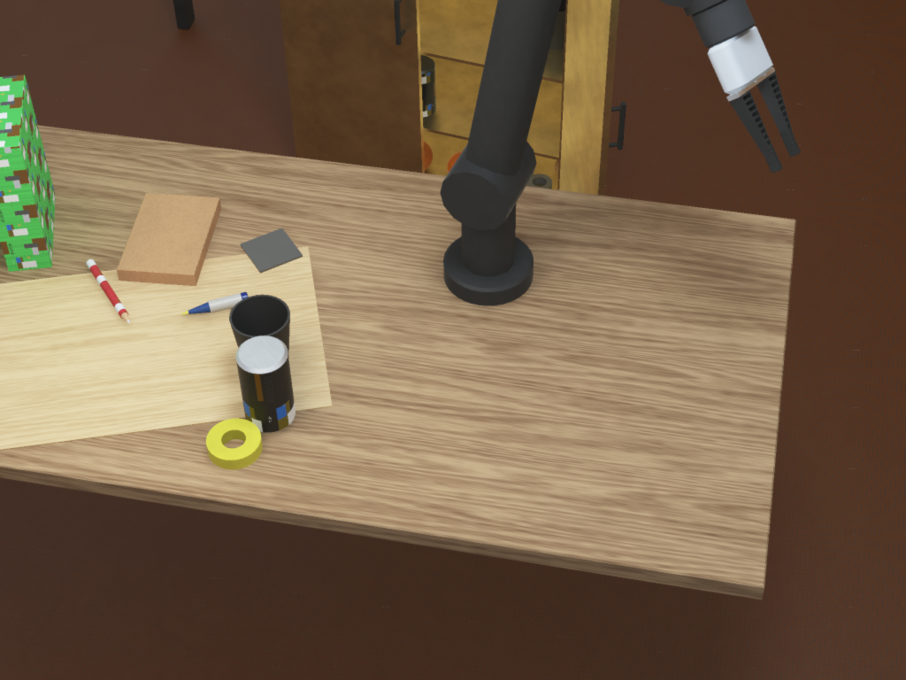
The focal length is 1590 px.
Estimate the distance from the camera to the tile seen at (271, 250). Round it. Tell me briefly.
Roughly 8 ft from the viewpoint.

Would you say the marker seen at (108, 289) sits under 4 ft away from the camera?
No

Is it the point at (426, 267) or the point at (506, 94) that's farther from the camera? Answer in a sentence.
That would be the point at (426, 267).

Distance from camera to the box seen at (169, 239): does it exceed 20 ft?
No

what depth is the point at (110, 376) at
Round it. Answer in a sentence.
It's about 7 ft away.

